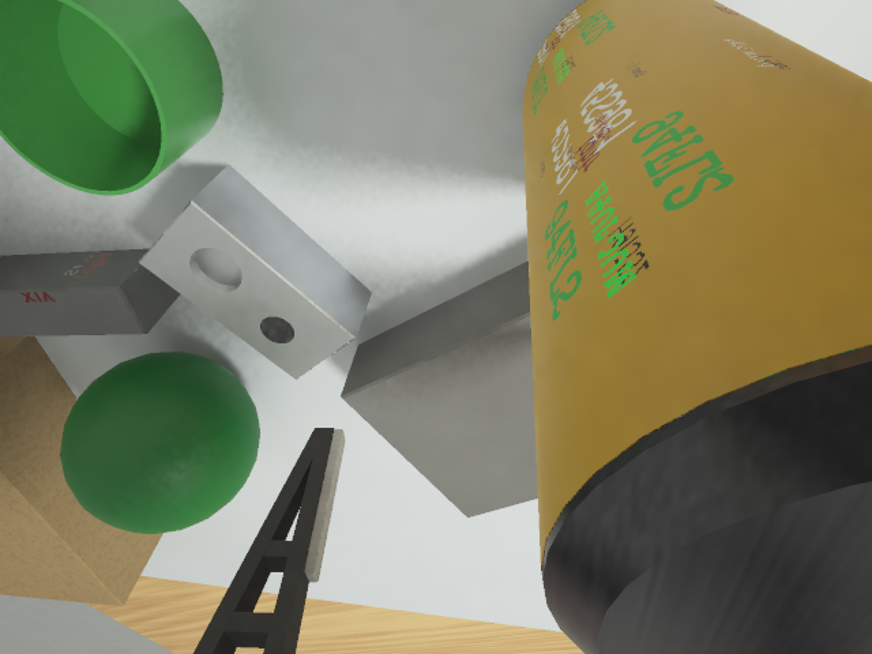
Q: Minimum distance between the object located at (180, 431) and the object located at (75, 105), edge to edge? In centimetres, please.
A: 6.8
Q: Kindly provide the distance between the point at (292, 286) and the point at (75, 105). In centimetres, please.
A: 7.9
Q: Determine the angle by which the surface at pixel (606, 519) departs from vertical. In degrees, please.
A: 45
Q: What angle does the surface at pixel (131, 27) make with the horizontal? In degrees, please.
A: 90
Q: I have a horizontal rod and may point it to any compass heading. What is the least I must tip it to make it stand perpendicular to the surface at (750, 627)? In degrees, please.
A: 90
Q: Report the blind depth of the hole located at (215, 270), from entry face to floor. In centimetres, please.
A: 0.4
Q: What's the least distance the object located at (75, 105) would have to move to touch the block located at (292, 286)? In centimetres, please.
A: 1.0
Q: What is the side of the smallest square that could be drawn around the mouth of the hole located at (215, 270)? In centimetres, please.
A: 1.6
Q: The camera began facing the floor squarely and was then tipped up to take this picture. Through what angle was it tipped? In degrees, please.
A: 39
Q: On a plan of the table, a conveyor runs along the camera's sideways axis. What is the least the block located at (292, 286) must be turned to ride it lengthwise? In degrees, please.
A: 47
